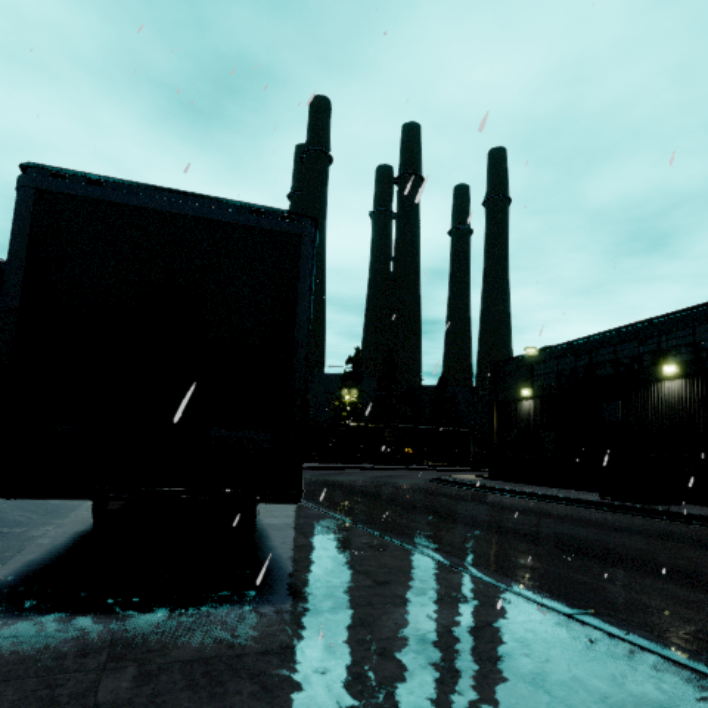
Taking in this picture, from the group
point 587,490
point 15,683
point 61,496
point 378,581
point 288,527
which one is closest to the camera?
point 15,683

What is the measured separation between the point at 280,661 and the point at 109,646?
1.19 m

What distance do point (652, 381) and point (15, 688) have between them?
2348 centimetres

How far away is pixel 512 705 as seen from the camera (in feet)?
8.21

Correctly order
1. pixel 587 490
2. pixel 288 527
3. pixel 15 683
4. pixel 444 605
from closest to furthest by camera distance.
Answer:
1. pixel 15 683
2. pixel 444 605
3. pixel 288 527
4. pixel 587 490

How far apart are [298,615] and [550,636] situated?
2.07 metres

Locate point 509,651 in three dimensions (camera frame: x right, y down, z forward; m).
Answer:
(1.15, 2.20, 3.26)

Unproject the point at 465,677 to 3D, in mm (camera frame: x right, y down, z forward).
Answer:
(715, 2082, 2818)

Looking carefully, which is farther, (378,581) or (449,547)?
(449,547)

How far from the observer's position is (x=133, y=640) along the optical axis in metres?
3.17

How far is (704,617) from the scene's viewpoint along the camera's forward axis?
16.5 feet

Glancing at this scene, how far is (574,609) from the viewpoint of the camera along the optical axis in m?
4.20

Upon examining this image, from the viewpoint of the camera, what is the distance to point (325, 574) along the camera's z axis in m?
5.15

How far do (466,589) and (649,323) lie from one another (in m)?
20.6

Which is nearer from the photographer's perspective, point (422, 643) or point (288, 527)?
point (422, 643)

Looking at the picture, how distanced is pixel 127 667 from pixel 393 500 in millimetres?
14468

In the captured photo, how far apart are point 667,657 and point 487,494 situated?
19.1 meters

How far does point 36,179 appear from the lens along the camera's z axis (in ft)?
14.1

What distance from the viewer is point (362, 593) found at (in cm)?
450

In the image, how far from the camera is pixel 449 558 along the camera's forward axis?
20.3 ft

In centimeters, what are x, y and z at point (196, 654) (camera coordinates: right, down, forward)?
(-105, 203, 300)

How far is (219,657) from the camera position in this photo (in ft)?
9.74
